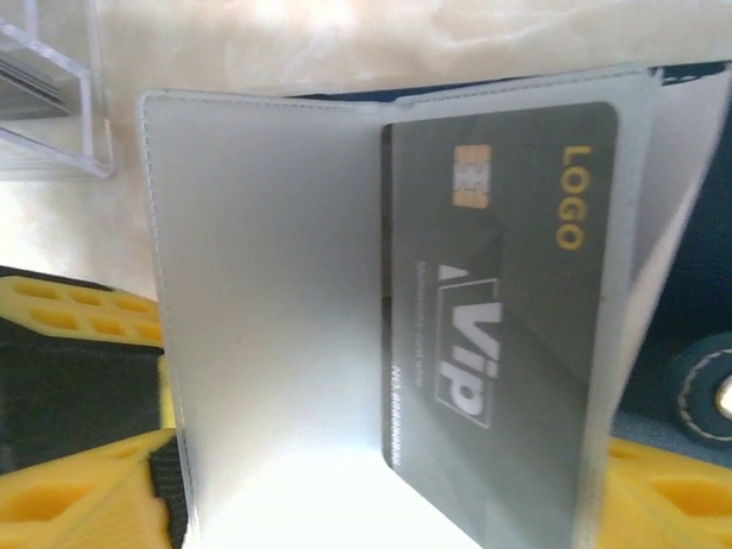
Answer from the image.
Is the distance from the camera to point (290, 239) greater than the distance to the dark grey card at (511, 317)? Answer in JSON. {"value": true}
Tell me how far into the scene point (611, 133) sits, measured from the camera. Measure in millimeters. Answer in JSON. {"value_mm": 63}
Camera-to-point (408, 283) range? Measure in millimeters. Answer in JSON. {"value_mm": 108}
